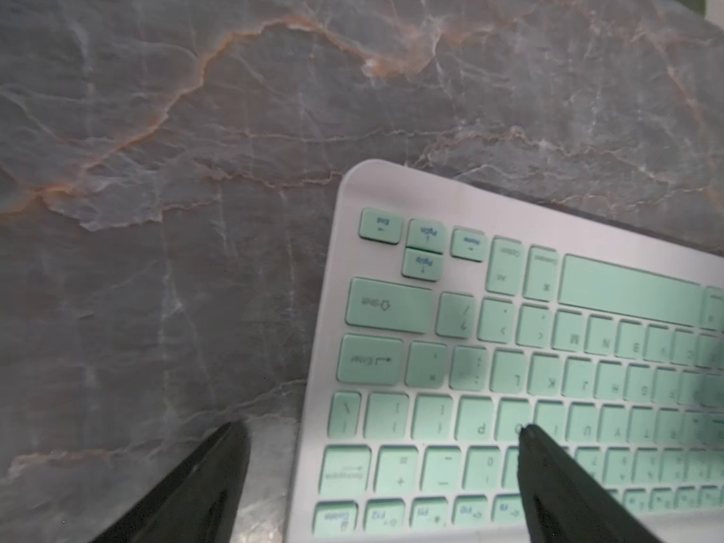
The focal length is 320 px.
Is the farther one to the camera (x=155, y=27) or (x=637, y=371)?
(x=637, y=371)

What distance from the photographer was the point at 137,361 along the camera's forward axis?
0.093 m

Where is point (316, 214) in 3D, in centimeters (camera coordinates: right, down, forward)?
(-1.4, -1.7, 10.2)

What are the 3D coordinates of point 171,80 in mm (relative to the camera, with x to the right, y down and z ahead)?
(-53, -50, 91)

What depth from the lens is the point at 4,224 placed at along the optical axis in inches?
3.32

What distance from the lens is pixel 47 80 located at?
0.084 metres

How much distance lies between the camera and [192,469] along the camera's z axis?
0.261 feet

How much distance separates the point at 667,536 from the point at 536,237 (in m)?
0.156

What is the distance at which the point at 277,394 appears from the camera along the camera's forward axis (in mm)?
102

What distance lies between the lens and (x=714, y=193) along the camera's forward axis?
146 millimetres

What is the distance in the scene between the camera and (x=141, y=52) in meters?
0.089

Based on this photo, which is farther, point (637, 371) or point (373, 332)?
point (637, 371)

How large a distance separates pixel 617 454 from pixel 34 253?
8.65 inches

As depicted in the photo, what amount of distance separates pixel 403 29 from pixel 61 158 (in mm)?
106

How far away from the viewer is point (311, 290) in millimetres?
103

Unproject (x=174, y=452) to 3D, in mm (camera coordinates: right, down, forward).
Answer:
(-53, 49, 96)

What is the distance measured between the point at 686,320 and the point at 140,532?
215 millimetres

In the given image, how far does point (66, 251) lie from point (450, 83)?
125mm

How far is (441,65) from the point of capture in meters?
0.109
